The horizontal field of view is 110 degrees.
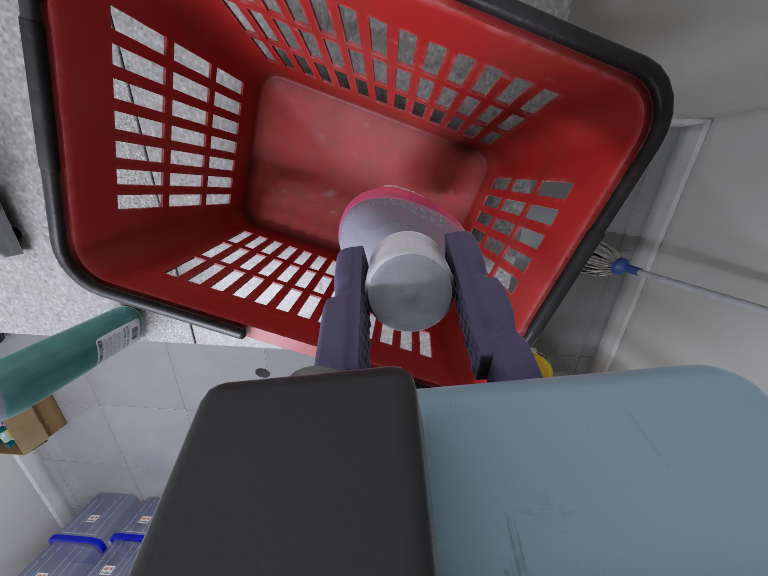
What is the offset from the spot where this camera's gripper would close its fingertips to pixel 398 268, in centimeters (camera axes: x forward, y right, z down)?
(-2.5, 1.2, 0.6)

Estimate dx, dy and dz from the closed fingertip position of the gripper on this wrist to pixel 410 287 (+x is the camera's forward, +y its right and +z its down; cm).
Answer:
(-2.3, 1.6, 1.3)

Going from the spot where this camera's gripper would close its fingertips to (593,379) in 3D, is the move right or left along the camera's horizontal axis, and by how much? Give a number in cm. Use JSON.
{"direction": "right", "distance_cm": 4.7}

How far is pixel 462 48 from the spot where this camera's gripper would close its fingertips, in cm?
19.3

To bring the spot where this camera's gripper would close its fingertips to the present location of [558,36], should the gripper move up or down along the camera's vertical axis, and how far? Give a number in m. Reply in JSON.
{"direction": "up", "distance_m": 0.141}

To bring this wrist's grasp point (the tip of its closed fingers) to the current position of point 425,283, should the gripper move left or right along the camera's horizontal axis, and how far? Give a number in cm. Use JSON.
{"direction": "right", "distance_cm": 2.1}

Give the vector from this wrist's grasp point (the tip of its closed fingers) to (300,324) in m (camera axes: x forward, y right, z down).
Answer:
(0.166, -0.081, 0.051)

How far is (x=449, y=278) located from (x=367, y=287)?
29 millimetres

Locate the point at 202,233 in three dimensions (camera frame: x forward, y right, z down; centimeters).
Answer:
(36.3, -24.3, -7.3)

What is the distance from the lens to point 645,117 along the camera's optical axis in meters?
0.184

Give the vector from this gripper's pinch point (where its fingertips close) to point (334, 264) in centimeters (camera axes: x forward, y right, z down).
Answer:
(35.8, -8.0, -2.9)

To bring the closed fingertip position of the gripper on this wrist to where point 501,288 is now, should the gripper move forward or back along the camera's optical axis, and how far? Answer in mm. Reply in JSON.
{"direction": "back", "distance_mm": 33}

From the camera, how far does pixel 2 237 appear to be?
45.5 cm

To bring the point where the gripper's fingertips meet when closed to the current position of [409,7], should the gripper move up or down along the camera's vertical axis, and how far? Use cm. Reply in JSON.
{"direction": "up", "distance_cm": 17.2}

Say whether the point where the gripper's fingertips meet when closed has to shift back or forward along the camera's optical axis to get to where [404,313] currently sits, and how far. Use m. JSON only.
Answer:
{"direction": "back", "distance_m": 0.019}

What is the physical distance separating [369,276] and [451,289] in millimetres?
29

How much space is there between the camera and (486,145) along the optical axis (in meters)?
0.366

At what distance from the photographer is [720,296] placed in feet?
2.633

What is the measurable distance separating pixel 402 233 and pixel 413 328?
0.040 m

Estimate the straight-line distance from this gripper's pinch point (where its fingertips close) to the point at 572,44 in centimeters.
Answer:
19.0
